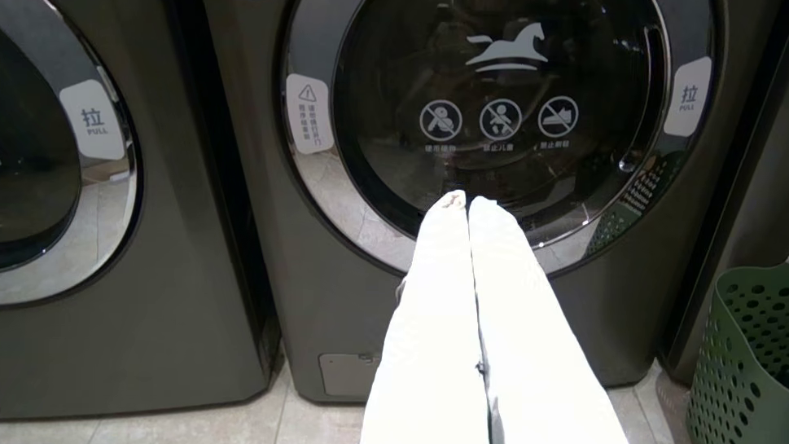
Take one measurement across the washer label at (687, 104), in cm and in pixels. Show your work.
Actual size: about 9.4 cm
Endpoints: (681, 136), (697, 59)
Size in the image = sqrt((697 - 681)^2 + (136 - 59)^2) = 79 px
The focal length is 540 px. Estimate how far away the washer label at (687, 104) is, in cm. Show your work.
Distance = focal length * actual size / size in the image = 540 * 9.4 / 79 = 64.3 cm
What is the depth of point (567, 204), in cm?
75.1
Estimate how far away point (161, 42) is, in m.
0.621
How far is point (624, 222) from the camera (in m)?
0.764
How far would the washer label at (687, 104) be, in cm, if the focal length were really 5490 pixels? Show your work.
Distance = focal length * actual size / size in the image = 5490 * 9.4 / 79 = 653.2 cm
